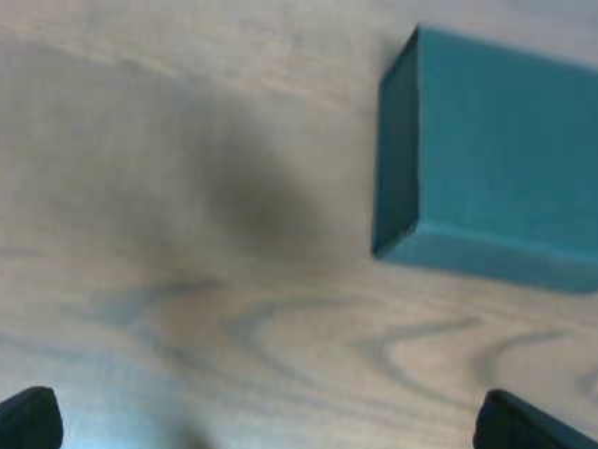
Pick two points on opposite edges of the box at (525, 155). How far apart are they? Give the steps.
Physical size ≈ 18.7 cm
Endpoints: (505, 278), (542, 57)
Size in the image = √((542 − 505)² + (278 − 57)²) = 224 px
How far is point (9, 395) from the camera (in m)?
0.31
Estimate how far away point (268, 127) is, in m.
0.41
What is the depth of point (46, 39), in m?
0.40
